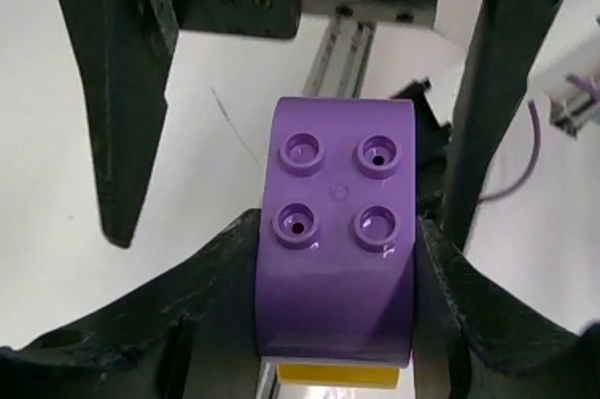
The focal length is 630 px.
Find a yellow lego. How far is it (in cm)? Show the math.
Location: (339, 372)
Endpoints: (277, 374), (398, 378)
Apparent span = sqrt((398 - 277)^2 + (378 - 374)^2) = 121 px
Real span ≈ 2.7 cm
Distance = focal length * real span / apparent span = 630 * 2.7 / 121 = 14.1 cm
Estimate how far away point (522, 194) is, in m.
0.763
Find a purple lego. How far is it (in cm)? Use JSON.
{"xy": [339, 234], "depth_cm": 12.7}
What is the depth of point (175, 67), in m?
0.620
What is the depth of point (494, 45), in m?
0.150
